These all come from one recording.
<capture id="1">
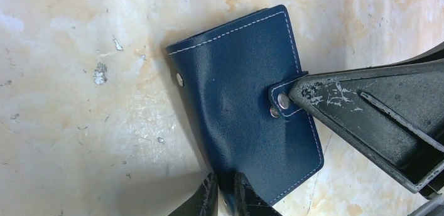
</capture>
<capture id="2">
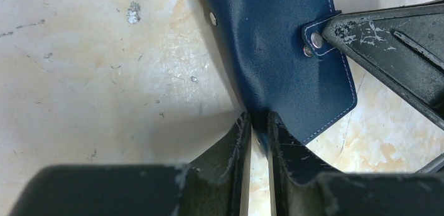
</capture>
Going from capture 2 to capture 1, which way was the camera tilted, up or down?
Up
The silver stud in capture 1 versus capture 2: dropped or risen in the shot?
Dropped
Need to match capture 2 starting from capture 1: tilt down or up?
Down
